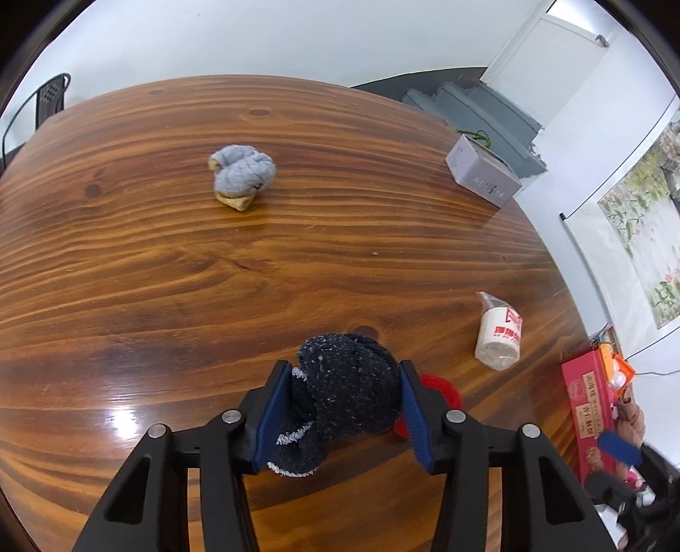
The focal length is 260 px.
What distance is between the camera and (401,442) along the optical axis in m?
0.144

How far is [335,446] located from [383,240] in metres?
0.164

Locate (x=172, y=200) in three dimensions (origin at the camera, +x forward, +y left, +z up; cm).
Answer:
(16.8, 14.0, 8.0)

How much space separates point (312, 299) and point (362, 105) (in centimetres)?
41.9

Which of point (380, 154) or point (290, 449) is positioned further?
point (380, 154)

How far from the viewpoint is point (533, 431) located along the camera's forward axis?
0.060 m

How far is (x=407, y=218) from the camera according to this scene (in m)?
0.248

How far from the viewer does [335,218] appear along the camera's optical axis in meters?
0.213

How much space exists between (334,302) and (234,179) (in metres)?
0.115

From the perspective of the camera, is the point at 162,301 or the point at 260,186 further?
the point at 260,186

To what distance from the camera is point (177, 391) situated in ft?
0.380

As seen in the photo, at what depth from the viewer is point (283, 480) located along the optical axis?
0.113 m

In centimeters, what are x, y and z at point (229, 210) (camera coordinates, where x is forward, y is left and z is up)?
(18.2, 9.0, 6.9)

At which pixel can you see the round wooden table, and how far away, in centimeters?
(170, 297), 13.8 centimeters

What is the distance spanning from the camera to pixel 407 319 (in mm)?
190

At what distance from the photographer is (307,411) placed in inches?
4.22

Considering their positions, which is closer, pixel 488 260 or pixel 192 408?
pixel 192 408

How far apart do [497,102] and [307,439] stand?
2.024 meters

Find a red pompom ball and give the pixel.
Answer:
(442,388)
